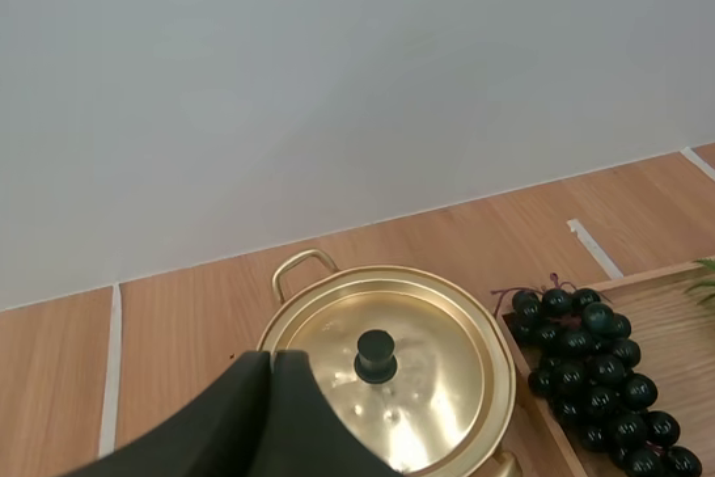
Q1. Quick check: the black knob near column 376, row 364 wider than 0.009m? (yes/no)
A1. Yes

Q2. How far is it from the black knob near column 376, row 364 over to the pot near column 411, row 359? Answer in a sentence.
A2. From the black knob near column 376, row 364 to the pot near column 411, row 359 it is 0.034m.

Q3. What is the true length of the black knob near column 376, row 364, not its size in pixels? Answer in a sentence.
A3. The estimated length of the black knob near column 376, row 364 is 0.033m.

